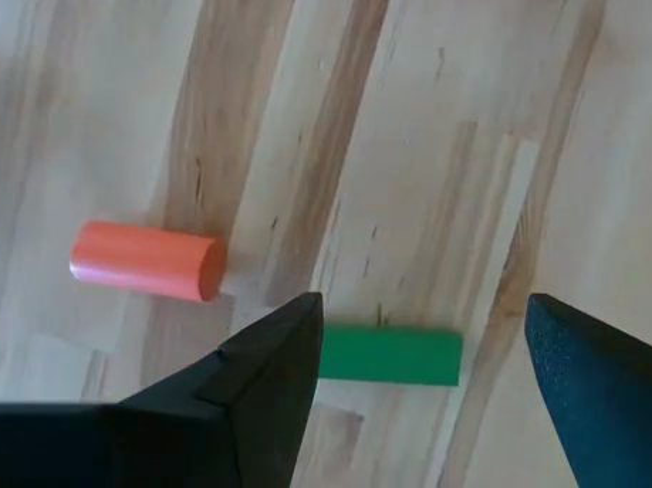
- What's the forward offset of the green bar at <388, 356> from the fingertips along the tool axis in m?
- Approximately 0.085 meters.
- Tell me how to nudge the arm so it's aiming right at the green bar at <388, 356>. Answer in m.
- Left 0.012 meters, then down 0.070 meters.
- Work out how far the gripper fingertips are from the red cylinder at <148, 263>. Answer in m.
- Approximately 0.153 meters.
